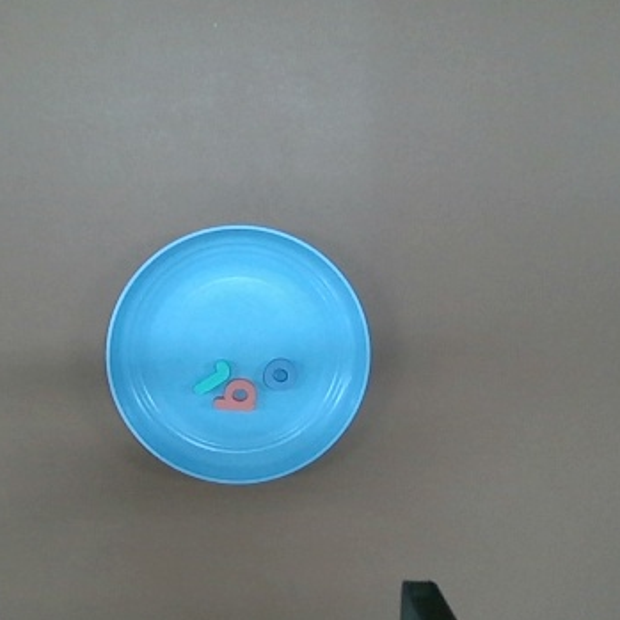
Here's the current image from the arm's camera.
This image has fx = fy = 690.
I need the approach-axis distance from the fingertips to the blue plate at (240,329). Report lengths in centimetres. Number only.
36.9
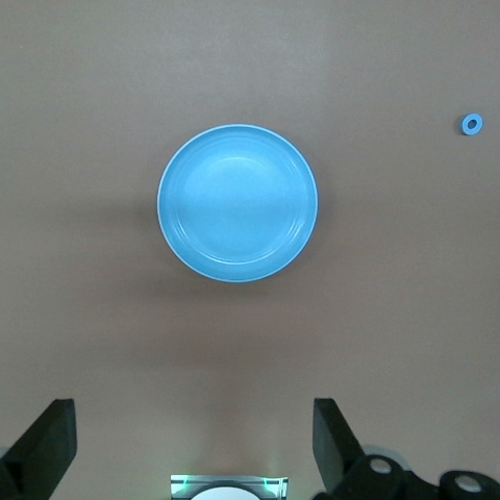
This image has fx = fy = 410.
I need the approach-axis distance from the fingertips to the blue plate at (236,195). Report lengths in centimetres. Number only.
35.7
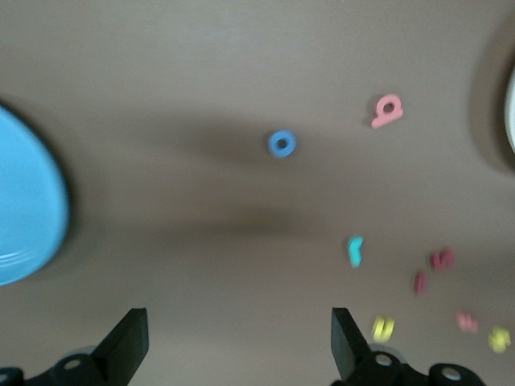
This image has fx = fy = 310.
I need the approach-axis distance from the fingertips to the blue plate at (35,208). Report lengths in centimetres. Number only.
13.7
